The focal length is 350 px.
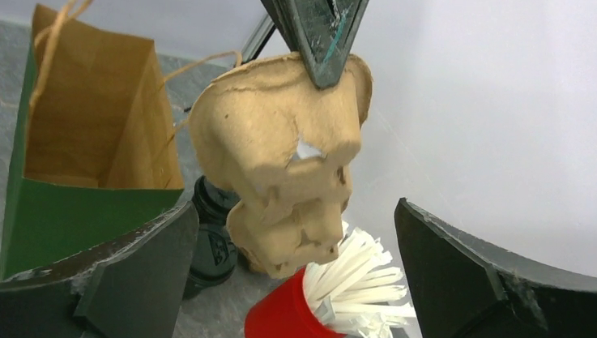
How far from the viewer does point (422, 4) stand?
2.423 ft

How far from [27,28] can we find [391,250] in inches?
34.19

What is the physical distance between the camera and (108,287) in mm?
80

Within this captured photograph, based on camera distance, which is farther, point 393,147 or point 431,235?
point 393,147

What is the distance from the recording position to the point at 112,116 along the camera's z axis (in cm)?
44.4

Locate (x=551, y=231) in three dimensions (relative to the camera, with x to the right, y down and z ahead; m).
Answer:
(0.440, 0.109, 0.602)

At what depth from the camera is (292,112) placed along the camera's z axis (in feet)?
0.563

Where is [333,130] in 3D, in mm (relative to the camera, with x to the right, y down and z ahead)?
(17, -19, 168)

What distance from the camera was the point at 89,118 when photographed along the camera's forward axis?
1.439ft

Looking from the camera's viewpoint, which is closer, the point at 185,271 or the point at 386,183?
the point at 185,271

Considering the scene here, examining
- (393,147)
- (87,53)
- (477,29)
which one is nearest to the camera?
(87,53)

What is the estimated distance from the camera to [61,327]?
6.4 centimetres

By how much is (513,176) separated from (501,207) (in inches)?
2.48

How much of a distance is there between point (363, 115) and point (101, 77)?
1.114ft

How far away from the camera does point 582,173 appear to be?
0.572 m

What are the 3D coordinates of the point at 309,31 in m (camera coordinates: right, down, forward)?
(0.006, -0.067, 0.170)

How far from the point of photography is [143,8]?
827 millimetres

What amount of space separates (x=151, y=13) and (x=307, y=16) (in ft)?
2.701

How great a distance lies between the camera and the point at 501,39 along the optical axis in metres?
0.643

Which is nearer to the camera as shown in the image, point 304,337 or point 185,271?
point 185,271

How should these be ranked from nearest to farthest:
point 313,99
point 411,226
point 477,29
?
point 411,226 < point 313,99 < point 477,29

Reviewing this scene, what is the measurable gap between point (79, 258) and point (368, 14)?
86.2cm

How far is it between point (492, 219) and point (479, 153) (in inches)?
5.02
